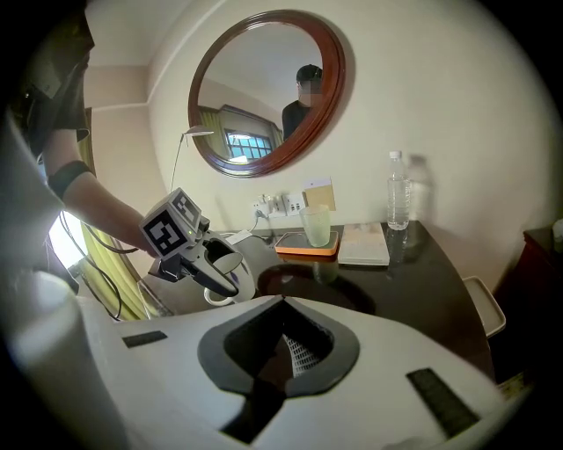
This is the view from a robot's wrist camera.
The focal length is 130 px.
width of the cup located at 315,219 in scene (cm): 6.7
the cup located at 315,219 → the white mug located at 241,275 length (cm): 20.5
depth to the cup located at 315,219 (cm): 31.1
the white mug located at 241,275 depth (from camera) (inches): 9.2
